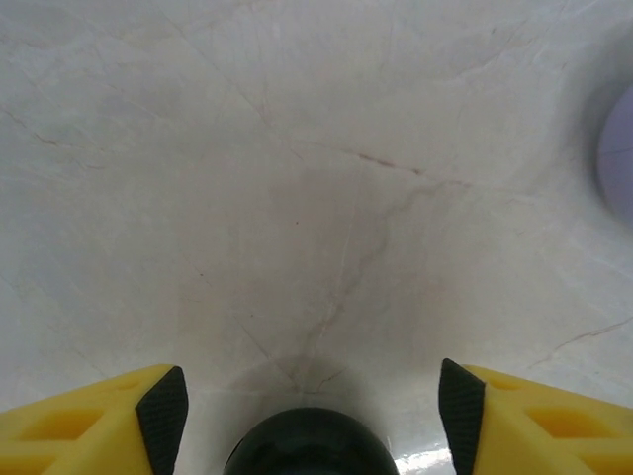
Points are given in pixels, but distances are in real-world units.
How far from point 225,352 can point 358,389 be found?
1.58 inches

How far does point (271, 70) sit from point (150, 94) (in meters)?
0.03

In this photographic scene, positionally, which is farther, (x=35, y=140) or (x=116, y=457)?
(x=35, y=140)

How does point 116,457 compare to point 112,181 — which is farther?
point 112,181

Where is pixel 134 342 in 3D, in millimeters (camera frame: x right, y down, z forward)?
(-52, 30, 113)

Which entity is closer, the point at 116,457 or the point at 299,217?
the point at 116,457

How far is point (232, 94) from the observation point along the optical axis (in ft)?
0.35

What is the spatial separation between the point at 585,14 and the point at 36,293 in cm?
17.0

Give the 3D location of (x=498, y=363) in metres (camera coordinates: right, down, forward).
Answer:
(0.054, 0.036, 0.110)

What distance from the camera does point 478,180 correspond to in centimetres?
10.6

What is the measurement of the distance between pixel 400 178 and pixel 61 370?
4.46 inches

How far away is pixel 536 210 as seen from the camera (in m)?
0.11

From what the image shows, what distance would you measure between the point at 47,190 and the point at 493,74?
128 mm

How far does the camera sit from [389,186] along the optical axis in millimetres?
107

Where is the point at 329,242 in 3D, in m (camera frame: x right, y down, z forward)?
(0.005, 0.001, 0.109)

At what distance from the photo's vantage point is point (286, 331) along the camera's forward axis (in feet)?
0.36

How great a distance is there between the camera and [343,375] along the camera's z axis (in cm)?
11.2

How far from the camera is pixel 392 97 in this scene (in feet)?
0.34

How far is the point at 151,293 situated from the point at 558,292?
0.378ft

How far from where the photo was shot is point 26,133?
108 mm

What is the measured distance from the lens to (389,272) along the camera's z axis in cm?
10.9
